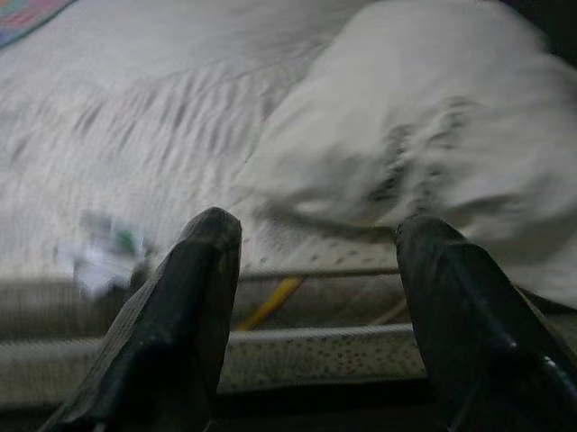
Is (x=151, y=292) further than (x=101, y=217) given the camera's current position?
No

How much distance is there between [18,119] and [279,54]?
55.6 centimetres

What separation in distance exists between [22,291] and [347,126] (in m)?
0.38

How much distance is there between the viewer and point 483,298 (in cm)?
6.3

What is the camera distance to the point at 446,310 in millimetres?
71

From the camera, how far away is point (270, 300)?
0.40 meters

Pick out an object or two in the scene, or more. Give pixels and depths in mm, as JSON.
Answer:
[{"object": "wrapper", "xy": [104, 253], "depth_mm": 382}, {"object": "yellow strip", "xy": [266, 307], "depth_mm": 400}, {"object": "pillow", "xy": [433, 135], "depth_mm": 360}]

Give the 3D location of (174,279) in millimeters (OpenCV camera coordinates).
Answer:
(-20, 12, 65)

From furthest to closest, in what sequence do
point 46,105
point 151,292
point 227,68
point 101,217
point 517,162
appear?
point 227,68 > point 46,105 > point 101,217 > point 517,162 > point 151,292

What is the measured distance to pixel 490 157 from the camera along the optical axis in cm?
35.0

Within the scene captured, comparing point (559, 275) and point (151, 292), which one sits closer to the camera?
point (151, 292)

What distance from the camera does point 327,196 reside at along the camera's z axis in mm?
398

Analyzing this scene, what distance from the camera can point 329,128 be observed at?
39.0cm

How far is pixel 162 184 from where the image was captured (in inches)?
19.96

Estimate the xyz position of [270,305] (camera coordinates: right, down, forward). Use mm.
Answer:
(-20, 101, 400)

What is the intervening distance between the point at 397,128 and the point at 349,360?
11.41 inches

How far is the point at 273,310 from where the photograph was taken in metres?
0.40

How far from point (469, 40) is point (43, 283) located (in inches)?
22.50
